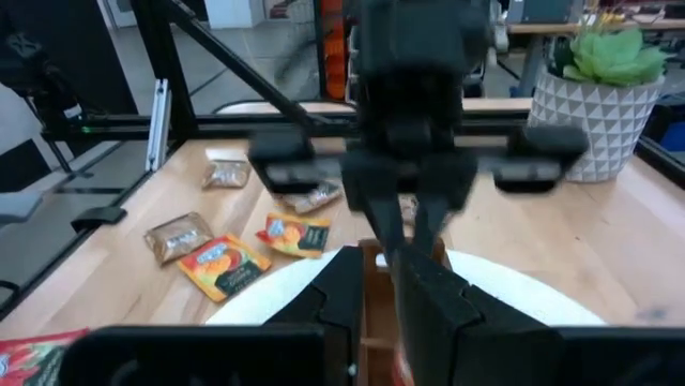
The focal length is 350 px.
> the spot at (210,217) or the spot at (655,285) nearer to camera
The spot at (655,285) is closer to the camera.
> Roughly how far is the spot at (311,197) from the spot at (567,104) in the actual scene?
Straight line: 0.331 m.
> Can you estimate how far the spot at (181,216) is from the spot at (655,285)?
It comes to 0.506 m.
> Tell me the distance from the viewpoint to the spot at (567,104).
Close to 0.412 m.
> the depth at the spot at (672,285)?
The spot at (672,285) sits about 0.308 m away.
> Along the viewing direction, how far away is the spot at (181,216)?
About 0.432 m.
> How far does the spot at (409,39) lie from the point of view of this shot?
Depth: 0.153 m.
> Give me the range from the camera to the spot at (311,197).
About 0.435 m.
